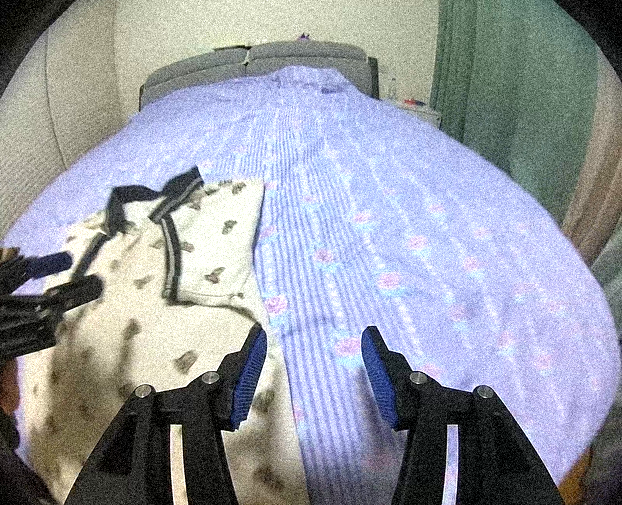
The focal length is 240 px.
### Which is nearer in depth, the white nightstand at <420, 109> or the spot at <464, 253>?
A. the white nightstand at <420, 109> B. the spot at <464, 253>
B. the spot at <464, 253>

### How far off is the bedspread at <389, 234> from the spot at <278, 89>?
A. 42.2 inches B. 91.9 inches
A. 42.2 inches

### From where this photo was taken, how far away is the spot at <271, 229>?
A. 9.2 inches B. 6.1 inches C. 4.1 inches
A. 9.2 inches

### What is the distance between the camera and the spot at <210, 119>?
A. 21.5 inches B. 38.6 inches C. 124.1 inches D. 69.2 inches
A. 21.5 inches

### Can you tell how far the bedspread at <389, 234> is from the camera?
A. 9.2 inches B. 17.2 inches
A. 9.2 inches

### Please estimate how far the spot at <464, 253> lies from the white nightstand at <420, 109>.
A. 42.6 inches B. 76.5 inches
B. 76.5 inches

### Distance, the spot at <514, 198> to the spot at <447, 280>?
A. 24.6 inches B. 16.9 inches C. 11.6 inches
C. 11.6 inches

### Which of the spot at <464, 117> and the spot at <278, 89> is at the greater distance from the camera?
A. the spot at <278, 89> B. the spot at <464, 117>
B. the spot at <464, 117>

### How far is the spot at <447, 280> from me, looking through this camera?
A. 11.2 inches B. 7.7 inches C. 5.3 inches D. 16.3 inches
B. 7.7 inches

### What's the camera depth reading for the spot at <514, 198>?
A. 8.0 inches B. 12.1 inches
B. 12.1 inches

